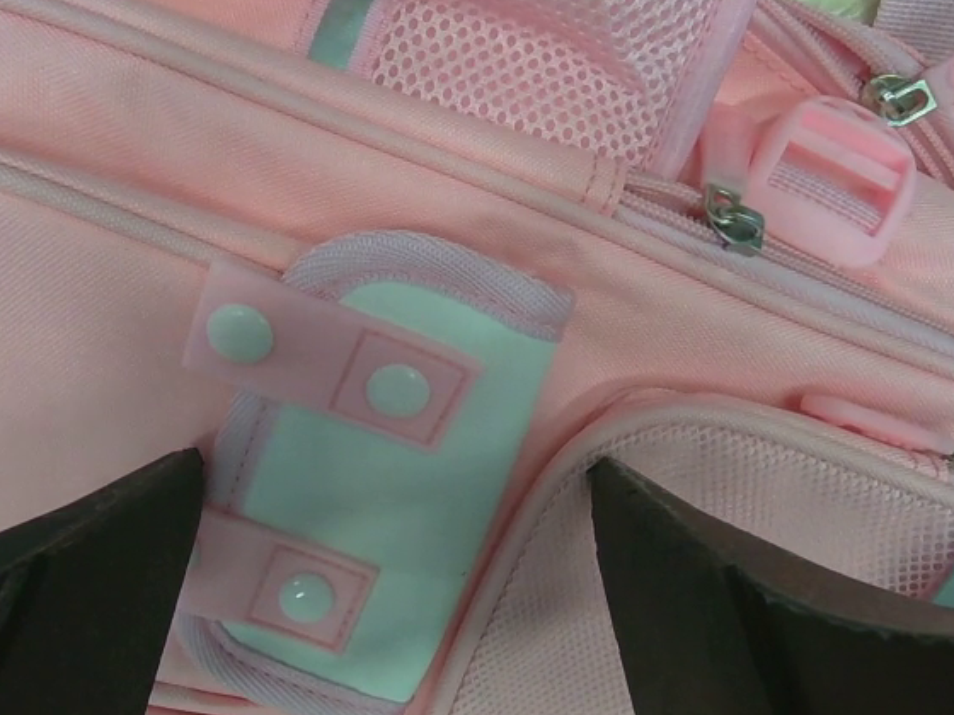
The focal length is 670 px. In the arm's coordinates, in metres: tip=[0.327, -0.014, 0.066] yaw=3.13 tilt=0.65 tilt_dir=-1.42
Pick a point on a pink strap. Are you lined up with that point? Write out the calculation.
Pink strap: at (922, 11)
Where the gripper would land if lowered vertically: (395, 467)
Offset right in the image: about 0.115 m
Offset up in the image: about 0.101 m
Image right, in the arm's axes = (cos(yaw), sin(yaw)) = (cos(3.13), sin(3.13)) = (-1.000, 0.012)
Image up, in the arm's axes = (-sin(yaw), cos(yaw)) = (-0.012, -1.000)
Move = offset right * image right + offset up * image up = 0.115 * (-1.000, 0.012) + 0.101 * (-0.012, -1.000) = (-0.116, -0.100) m
Target = tip + move = (0.327, -0.014) + (-0.116, -0.100) = (0.211, -0.114) m
Length of the move = sqrt((-0.116)^2 + (-0.100)^2) = 0.153 m
Lined up (within 0.02 m)? 0.153 >= 0.02, so no
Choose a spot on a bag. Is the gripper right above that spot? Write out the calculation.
Bag: at (370, 223)
Where the gripper would land if lowered vertically: (395, 467)
Offset right in the image: about -0.005 m
Offset up in the image: about 0.053 m
Image right, in the arm's axes = (cos(yaw), sin(yaw)) = (cos(3.13), sin(3.13)) = (-1.000, 0.012)
Image up, in the arm's axes = (-sin(yaw), cos(yaw)) = (-0.012, -1.000)
Move = offset right * image right + offset up * image up = -0.005 * (-1.000, 0.012) + 0.053 * (-0.012, -1.000) = (0.004, -0.053) m
Target = tip + move = (0.327, -0.014) + (0.004, -0.053) = (0.331, -0.067) m
Length of the move = sqrt(0.004^2 + (-0.053)^2) = 0.053 m
Lined up (within 0.02 m)? 0.053 >= 0.02, so no
